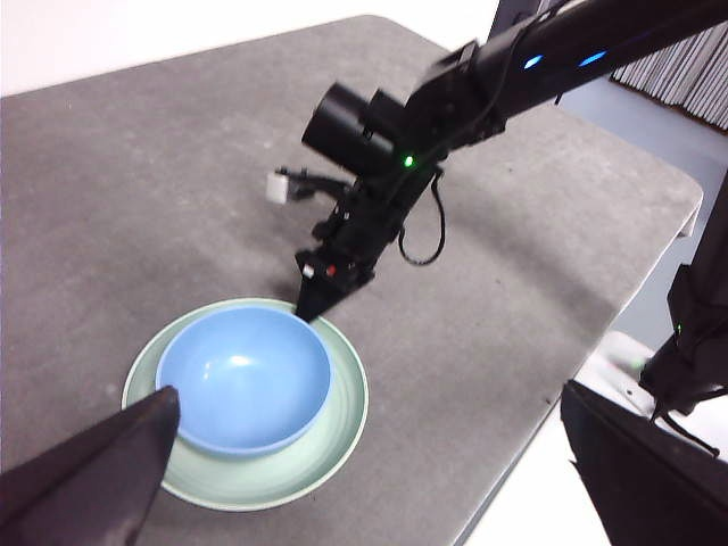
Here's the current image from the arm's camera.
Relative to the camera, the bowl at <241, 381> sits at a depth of 469 millimeters.
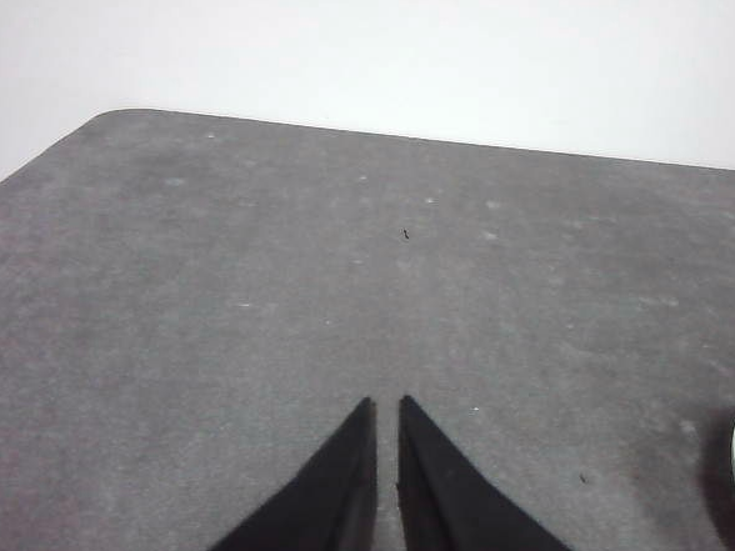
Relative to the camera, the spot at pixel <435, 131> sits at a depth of 715 millimeters.
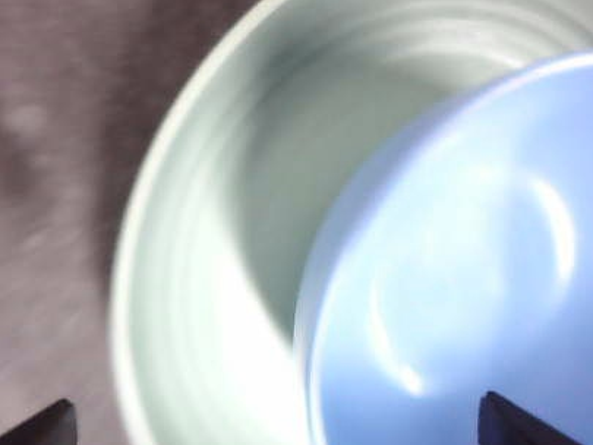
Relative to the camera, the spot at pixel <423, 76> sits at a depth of 189 millimeters.
